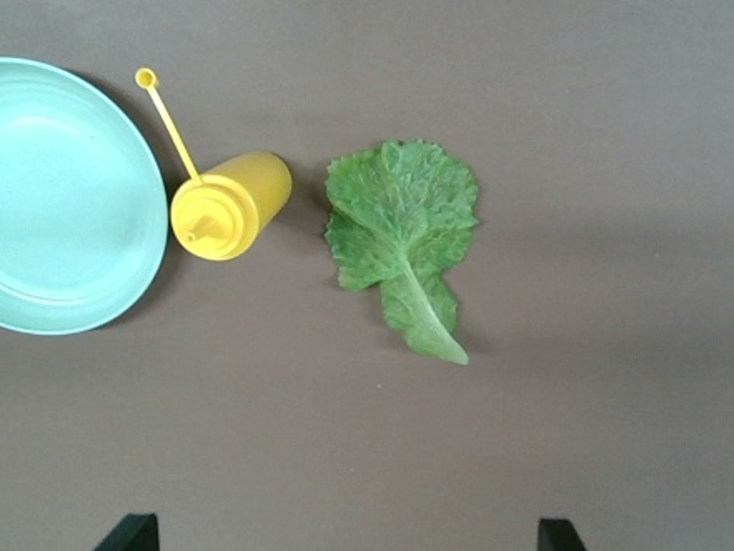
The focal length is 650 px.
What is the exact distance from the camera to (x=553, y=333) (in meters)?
0.51

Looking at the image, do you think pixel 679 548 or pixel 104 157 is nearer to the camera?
pixel 104 157

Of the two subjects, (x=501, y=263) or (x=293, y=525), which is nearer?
(x=501, y=263)

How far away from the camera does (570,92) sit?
46.3 centimetres

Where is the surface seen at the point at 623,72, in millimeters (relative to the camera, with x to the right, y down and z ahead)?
(184, -146, 457)

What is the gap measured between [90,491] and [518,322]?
1.309 feet

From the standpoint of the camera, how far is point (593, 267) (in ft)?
1.63

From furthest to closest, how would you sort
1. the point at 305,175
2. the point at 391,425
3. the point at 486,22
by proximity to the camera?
the point at 391,425 > the point at 305,175 > the point at 486,22

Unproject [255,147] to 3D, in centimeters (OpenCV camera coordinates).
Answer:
(-8.1, -9.4, 48.1)

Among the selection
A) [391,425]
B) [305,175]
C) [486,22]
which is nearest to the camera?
[486,22]

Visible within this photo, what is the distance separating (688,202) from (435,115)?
0.20 meters

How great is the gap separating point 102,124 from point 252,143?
0.346 feet

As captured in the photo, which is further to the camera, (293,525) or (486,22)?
(293,525)

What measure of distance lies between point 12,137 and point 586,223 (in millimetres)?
429

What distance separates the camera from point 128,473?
0.56 meters

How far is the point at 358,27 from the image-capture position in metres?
0.46

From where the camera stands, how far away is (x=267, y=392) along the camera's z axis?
535 mm

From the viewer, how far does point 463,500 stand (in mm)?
559

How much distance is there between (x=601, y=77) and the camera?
0.46 metres

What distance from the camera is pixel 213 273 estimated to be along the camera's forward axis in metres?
0.51

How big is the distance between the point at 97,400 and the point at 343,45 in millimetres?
348

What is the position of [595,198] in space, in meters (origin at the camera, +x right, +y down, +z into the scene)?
(0.173, -0.058, 0.483)

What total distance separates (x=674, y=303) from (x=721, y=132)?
135 mm
